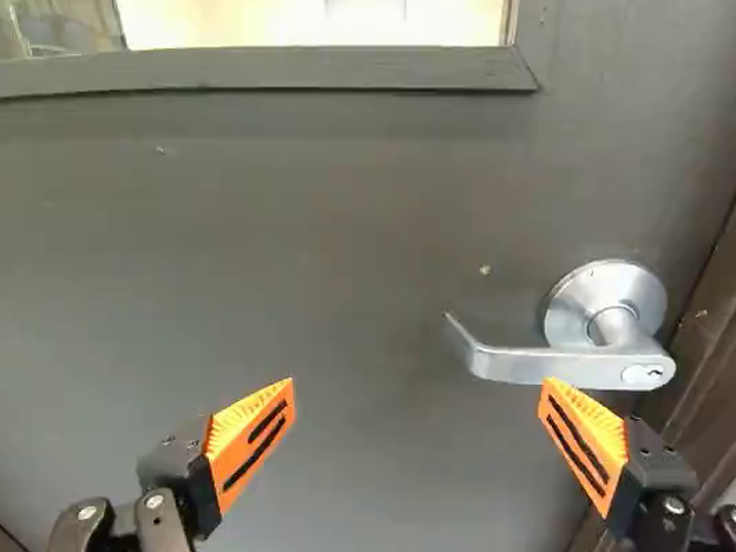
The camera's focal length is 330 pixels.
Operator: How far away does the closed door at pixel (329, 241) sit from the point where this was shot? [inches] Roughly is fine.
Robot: 10 in
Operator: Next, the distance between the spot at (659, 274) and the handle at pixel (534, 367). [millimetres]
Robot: 128 mm
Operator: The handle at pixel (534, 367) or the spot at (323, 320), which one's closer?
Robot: the handle at pixel (534, 367)
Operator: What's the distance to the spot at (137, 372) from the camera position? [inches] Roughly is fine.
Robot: 14 in
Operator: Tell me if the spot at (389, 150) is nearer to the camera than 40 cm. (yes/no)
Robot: yes
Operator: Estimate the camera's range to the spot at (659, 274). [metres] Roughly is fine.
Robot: 0.22 m
